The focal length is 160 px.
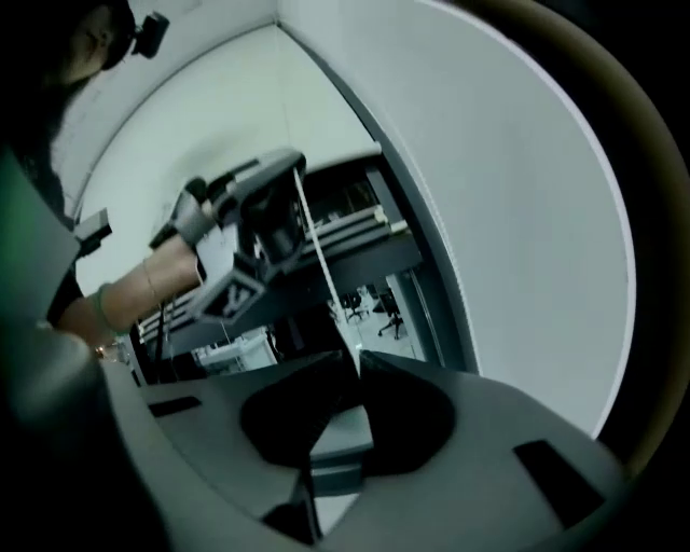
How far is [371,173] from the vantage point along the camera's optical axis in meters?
0.291

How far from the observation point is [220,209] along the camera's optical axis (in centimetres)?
10.5

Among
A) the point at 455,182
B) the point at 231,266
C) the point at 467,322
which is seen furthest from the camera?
the point at 467,322

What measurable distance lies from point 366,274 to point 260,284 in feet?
0.686

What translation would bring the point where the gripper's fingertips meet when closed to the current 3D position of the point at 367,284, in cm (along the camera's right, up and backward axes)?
(4.8, 3.3, -19.8)

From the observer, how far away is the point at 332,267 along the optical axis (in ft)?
1.003

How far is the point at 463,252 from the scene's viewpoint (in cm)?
22.1

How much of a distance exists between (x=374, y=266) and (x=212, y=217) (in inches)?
10.16

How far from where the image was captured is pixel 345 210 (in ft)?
1.009

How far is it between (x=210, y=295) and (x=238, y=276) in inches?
0.96

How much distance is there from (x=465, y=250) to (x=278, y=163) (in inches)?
10.61

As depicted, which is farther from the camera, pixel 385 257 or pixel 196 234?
pixel 385 257

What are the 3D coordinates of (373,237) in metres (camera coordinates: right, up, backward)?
(0.052, 0.066, -0.291)

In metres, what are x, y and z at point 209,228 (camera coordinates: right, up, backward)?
(-0.109, 0.037, -0.106)

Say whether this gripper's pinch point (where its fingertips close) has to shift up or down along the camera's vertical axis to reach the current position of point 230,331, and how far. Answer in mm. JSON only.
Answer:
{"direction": "down", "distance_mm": 78}

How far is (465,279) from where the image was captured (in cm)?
23.2

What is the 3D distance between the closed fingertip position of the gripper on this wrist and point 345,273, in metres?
0.206

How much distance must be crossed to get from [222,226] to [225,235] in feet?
0.035

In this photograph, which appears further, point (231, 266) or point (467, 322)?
point (467, 322)

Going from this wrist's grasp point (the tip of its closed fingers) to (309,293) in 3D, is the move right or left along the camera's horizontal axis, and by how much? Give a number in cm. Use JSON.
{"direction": "left", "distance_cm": 6.1}

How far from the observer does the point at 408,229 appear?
299 mm

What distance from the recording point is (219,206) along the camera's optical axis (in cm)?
10.4

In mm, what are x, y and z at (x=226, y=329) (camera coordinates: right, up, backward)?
(-269, -127, -312)

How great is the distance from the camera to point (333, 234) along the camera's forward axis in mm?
301

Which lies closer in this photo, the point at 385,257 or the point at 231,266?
the point at 231,266

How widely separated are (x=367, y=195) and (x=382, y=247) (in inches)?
4.27

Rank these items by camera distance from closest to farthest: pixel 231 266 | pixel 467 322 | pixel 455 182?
pixel 231 266 < pixel 455 182 < pixel 467 322
